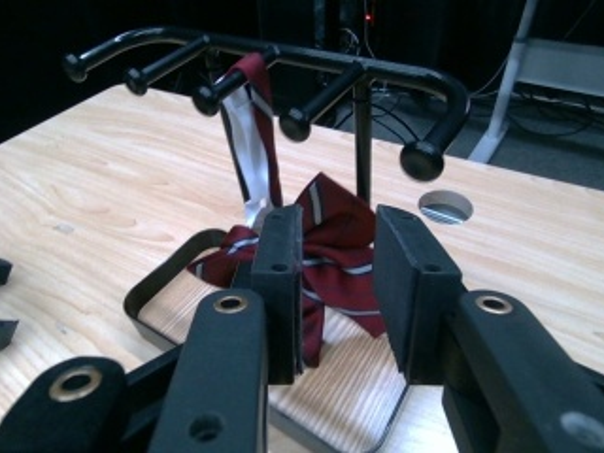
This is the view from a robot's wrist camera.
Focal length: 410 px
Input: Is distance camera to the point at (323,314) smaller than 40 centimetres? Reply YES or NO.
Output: YES
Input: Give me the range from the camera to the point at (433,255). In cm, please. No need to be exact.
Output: About 8 centimetres from the camera.
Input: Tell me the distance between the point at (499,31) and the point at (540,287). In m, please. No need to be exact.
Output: Around 1.68 metres, point to point.
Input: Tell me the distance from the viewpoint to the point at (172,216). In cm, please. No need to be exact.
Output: About 40 centimetres from the camera.
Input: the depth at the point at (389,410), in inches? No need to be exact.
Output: The point at (389,410) sits about 10 inches away.
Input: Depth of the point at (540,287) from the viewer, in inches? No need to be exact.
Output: Close to 12 inches.
